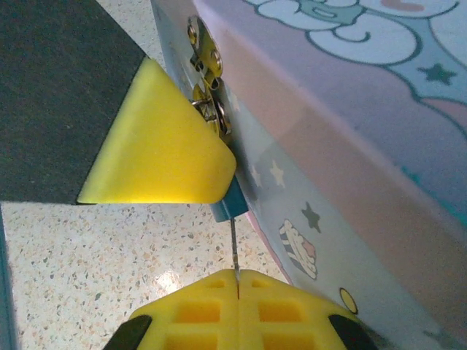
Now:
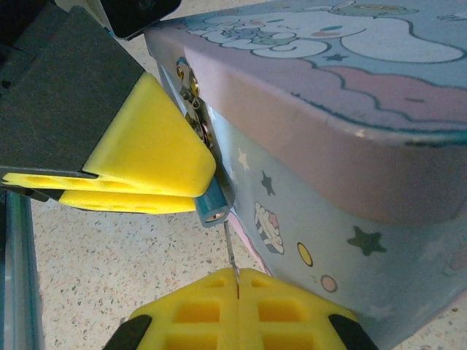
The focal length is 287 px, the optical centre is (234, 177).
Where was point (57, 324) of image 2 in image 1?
[29, 297]
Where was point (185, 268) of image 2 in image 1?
[165, 243]
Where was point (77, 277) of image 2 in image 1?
[49, 248]
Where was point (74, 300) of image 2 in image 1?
[46, 272]
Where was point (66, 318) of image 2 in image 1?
[38, 291]
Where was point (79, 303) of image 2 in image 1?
[51, 277]
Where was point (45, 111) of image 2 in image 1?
moved
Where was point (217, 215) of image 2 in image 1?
moved
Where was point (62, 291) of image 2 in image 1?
[33, 263]
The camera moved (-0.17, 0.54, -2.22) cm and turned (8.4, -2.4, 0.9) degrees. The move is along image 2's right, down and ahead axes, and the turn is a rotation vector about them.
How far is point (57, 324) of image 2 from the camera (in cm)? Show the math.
Match in image 1: (29, 297)
Lens distortion: small
With the camera's turn undone = (29, 297) rotated by (-8.4, 2.4, -0.9) degrees = (34, 349)
Parallax in y = 349 − 324 = 25 px
Pixels from centre = 349 − 177 = 172 px
Depth = (focal length × move down − pixels from centre × move ahead) / parallax = (287 × 0.54 − 172 × (-2.22)) / 25 = (154.98 − (-381.84)) / 25 = 536.82 / 25 = 21.5 cm
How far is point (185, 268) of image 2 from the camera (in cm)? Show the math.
Match in image 1: (165, 243)
Lens distortion: small
With the camera's turn undone = (165, 243) rotated by (-8.4, 2.4, -0.9) degrees = (176, 289)
Parallax in y = 289 − 268 = 21 px
Pixels from centre = 289 − 177 = 112 px
Depth = (focal length × move down − pixels from centre × move ahead) / parallax = (287 × 0.54 − 112 × (-2.22)) / 21 = (154.98 − (-248.64)) / 21 = 403.62 / 21 = 19.2 cm
